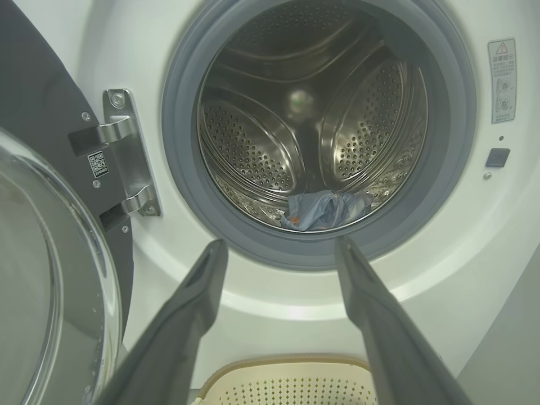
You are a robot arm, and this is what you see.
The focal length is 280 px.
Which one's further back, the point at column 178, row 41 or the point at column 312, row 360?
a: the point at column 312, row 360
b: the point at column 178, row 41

a

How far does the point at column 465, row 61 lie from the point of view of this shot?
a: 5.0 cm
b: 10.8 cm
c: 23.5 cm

c

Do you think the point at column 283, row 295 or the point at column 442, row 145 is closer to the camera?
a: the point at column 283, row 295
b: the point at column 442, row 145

b

